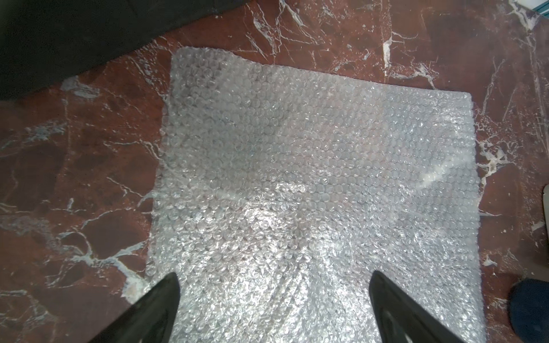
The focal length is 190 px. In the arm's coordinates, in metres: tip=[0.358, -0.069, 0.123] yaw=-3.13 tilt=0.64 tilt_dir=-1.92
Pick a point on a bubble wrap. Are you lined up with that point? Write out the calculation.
Bubble wrap: pixel (317, 180)
Where the gripper would land, going straight down: (247, 236)
Gap right in the image: about 0.079 m
Gap up in the image: about 0.054 m
Image right, in the arm's axes = (cos(yaw), sin(yaw)) = (cos(-3.13), sin(-3.13)) = (-1.000, -0.012)
Image up, in the arm's axes = (-sin(yaw), cos(yaw)) = (0.012, -1.000)
Move = gap right * image right + gap up * image up = 0.079 * (-1.000, -0.012) + 0.054 * (0.012, -1.000) = (-0.078, -0.055) m
New position = tip + move = (0.358, -0.069) + (-0.078, -0.055) = (0.280, -0.124) m
Length of the move = sqrt((-0.078)^2 + (-0.055)^2) = 0.095 m
Lined up (within 0.02 m)? 0.095 >= 0.02, so no
